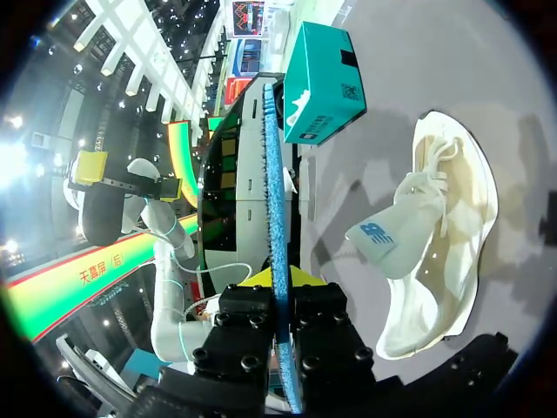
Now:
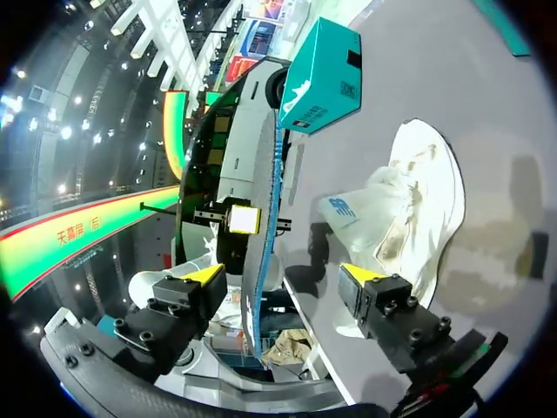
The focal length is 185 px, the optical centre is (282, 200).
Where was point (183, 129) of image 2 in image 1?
[191, 158]
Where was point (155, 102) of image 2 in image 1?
[159, 135]
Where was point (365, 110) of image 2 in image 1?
[371, 110]
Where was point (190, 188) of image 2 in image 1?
[207, 215]
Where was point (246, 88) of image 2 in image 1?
[246, 108]
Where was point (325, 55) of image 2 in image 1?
[318, 59]
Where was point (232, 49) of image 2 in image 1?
[224, 71]
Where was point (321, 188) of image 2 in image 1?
[341, 199]
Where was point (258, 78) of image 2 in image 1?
[255, 96]
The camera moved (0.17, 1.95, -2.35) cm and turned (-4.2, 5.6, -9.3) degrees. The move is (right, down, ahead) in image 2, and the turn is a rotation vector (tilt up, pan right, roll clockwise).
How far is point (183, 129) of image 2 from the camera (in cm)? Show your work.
Same point in image 1: (191, 158)
Lens distortion: too large to triangulate
Depth by eye ≈ 561.9 cm
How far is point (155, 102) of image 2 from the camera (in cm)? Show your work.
Same point in image 1: (159, 135)
Lens distortion: too large to triangulate
Depth by eye ≈ 497.3 cm
